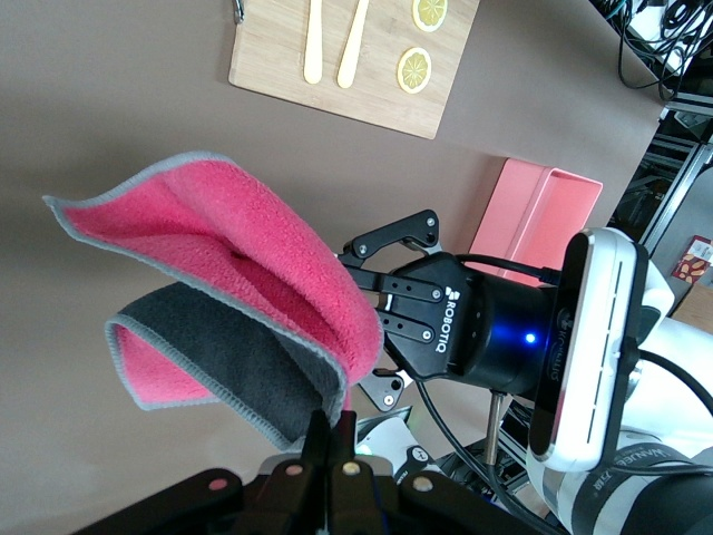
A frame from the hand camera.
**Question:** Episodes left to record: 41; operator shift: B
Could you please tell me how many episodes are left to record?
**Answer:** 41 episodes

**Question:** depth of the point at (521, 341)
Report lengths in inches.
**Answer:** 10.2 inches.

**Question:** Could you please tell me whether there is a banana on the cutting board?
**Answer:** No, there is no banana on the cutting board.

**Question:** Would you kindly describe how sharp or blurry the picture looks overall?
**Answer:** Mostly sharp and clear

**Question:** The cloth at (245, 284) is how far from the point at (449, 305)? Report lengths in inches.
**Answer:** 5.8 inches.

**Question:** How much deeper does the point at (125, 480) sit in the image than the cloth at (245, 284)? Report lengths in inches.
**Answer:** 19.1 inches.

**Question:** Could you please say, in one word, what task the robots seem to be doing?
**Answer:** Folding

